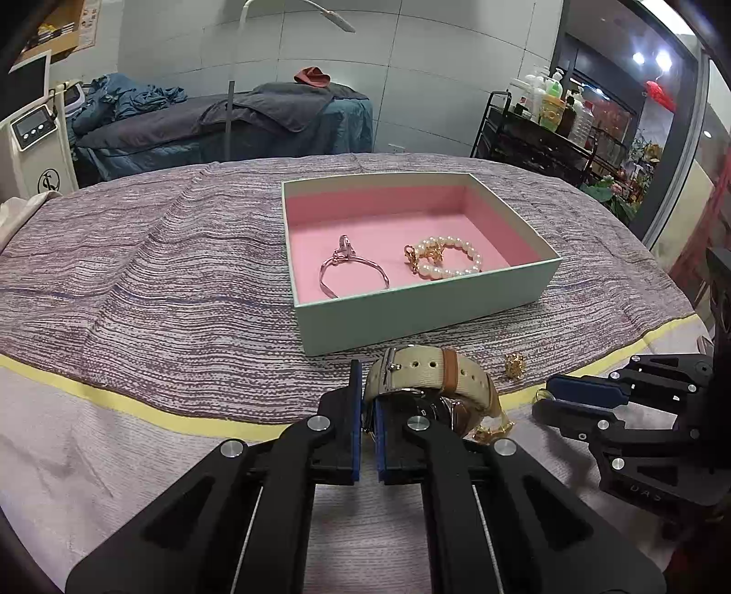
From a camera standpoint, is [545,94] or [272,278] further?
[545,94]

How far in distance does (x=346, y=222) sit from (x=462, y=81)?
49.05 inches

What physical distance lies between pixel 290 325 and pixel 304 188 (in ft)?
0.42

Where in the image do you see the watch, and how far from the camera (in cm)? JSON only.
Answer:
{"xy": [430, 375], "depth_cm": 8.7}

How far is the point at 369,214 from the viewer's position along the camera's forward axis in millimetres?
280

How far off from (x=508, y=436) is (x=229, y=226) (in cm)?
28.8

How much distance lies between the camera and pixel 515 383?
0.16 metres

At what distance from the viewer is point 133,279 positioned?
0.578ft

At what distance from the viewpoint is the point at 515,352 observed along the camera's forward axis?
0.18m

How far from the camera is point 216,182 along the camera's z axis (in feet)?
1.02

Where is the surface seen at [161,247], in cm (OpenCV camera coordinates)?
(-19.4, -4.5, 21.6)

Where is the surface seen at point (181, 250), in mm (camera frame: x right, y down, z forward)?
(-166, -40, 214)

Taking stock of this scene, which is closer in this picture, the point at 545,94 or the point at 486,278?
the point at 486,278

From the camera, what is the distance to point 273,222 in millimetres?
266

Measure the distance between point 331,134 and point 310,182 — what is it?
0.67 m

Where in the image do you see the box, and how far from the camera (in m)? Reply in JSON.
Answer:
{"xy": [411, 315], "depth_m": 0.169}

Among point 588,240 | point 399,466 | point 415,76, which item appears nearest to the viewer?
point 399,466

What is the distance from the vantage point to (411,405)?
0.09 meters

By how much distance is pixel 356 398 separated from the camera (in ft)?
0.31
